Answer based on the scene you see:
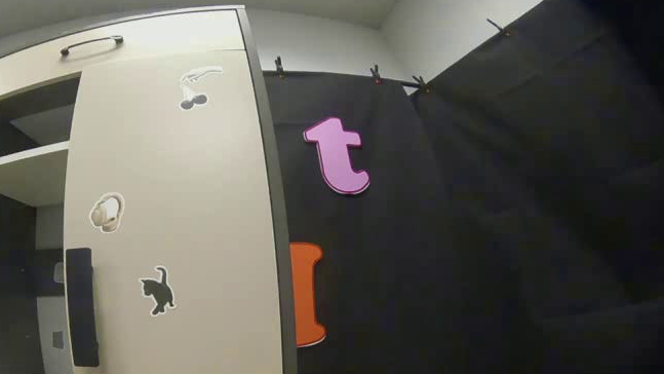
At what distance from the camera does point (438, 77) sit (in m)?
1.226

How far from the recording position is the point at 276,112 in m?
1.067

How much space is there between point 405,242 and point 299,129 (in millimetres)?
521

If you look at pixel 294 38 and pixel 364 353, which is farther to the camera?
pixel 294 38

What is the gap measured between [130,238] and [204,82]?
0.278 meters

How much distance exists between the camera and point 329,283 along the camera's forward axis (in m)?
0.904

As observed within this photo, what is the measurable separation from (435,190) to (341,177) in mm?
354

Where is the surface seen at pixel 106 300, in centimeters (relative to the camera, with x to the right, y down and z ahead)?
(-25.0, 13.9, 28.1)

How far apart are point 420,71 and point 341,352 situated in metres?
1.866

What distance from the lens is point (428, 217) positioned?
1082 mm

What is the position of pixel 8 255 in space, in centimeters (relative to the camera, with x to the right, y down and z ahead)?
(-63.7, 11.7, 40.5)

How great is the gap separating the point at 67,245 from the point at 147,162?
156 mm

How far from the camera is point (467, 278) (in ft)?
3.298

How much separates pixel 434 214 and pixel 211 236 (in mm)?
890

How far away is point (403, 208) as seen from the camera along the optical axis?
106.7cm

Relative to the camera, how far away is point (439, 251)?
1049 mm

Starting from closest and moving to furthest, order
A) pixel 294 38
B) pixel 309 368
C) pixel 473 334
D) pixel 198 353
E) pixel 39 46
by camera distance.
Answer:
1. pixel 198 353
2. pixel 39 46
3. pixel 309 368
4. pixel 473 334
5. pixel 294 38

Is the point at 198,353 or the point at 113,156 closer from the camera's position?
the point at 198,353

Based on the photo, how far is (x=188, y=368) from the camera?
0.934 ft

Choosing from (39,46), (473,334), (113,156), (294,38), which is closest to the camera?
(113,156)

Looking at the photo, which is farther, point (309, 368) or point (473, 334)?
point (473, 334)

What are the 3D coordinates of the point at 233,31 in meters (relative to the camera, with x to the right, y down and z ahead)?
(-0.139, -0.327, 0.519)

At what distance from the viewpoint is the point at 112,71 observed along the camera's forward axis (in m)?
0.412
